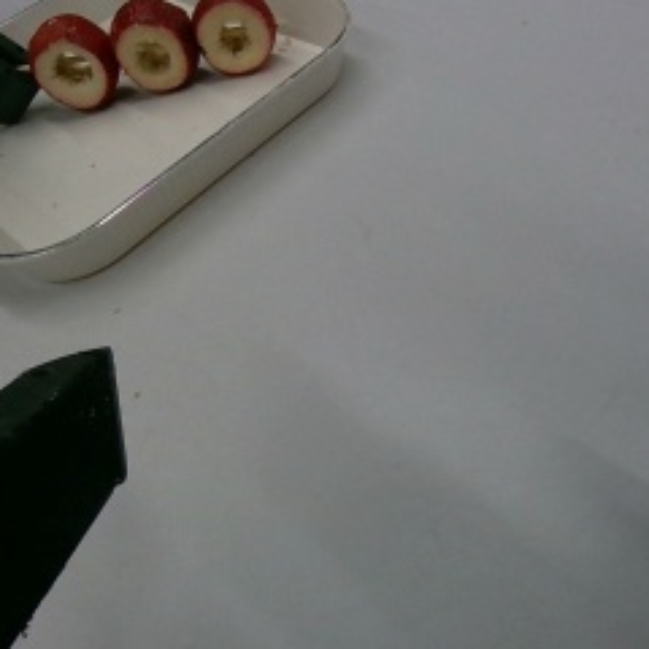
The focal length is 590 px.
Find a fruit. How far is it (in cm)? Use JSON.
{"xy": [250, 33], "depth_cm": 20.4}
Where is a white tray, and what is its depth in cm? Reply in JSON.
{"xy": [39, 196], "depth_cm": 19.8}
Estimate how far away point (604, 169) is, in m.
0.166
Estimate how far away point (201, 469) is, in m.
0.132
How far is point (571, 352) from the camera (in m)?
0.134
